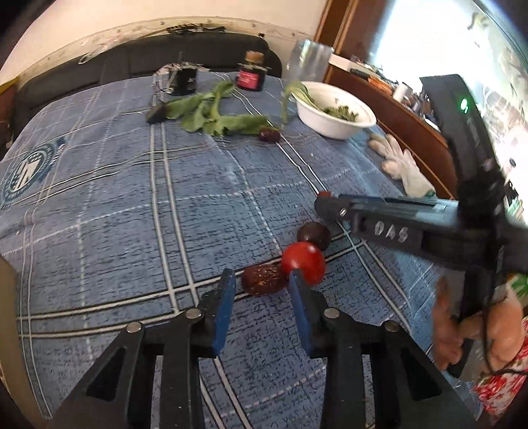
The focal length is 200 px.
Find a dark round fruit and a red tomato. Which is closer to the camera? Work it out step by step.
Dark round fruit: pixel (313, 236), depth ≈ 14.6 cm
Red tomato: pixel (304, 264), depth ≈ 12.5 cm
Comparison: 12.5 < 14.6
Closer: red tomato
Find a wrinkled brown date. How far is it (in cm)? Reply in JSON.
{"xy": [264, 280], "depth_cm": 12.2}
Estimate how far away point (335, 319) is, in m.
0.070
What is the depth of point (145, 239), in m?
0.131
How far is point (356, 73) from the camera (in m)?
0.632
